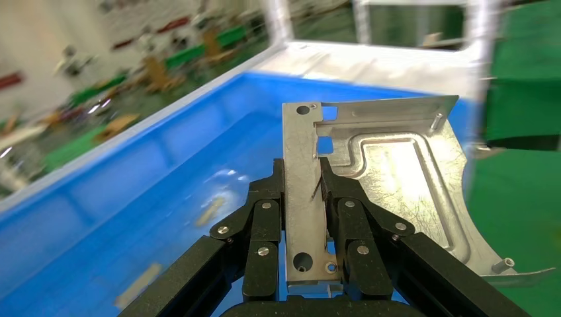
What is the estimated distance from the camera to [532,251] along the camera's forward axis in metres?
0.469

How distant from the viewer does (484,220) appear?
1.755ft

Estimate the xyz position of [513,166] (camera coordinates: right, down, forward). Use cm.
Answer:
(50.1, 0.9, 61.4)

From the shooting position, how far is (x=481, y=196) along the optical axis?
1.893ft

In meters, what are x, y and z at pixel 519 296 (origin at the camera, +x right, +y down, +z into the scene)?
(0.354, 0.200, 0.424)

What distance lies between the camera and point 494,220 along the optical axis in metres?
0.528

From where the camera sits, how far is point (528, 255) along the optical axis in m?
0.465

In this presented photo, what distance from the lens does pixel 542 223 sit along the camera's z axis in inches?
19.73

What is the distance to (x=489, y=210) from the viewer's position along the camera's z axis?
0.548m

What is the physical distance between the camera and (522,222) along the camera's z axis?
0.512 m

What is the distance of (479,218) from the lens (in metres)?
0.541

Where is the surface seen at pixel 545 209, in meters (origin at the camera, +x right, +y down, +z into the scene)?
(0.481, 0.086, 0.520)
